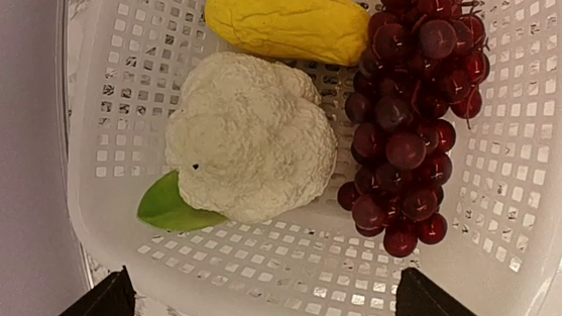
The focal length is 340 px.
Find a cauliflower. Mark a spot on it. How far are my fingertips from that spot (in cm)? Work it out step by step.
Where the fingertips would meet: at (263, 292), depth ≈ 9.3 cm
Cauliflower: at (249, 134), depth ≈ 18.0 cm
Ahead = object depth - fingertip depth = 18.0 - 9.3 = 8.7 cm
Right of the fingertips ≈ -0.7 cm
Down from the fingertips ≈ -4.3 cm
Distance = √(ahead² + right² + down²) = √(8.7² + (-0.7)² + (-4.3)²) = 9.7 cm
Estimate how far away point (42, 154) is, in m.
0.359
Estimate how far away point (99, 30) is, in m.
0.191
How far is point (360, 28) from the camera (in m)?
0.194
